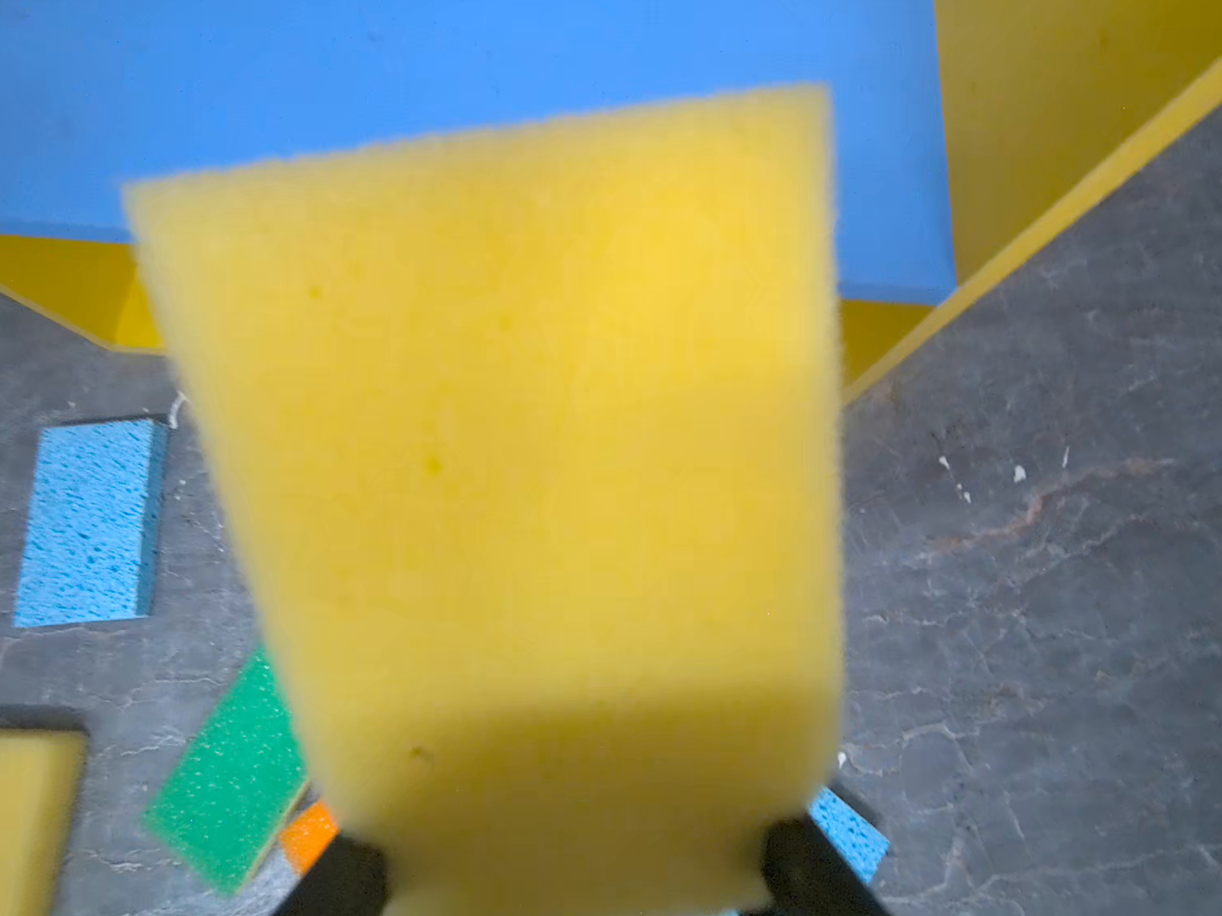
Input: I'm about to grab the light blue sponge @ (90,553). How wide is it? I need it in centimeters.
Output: 8.3
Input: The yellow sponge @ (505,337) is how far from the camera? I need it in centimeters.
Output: 5.8
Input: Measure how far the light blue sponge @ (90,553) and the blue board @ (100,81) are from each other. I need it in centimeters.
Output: 25.4
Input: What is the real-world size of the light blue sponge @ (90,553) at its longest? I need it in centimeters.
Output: 12.1
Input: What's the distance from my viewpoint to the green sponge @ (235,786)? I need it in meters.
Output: 0.303
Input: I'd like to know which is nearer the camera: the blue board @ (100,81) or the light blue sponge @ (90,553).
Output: blue board
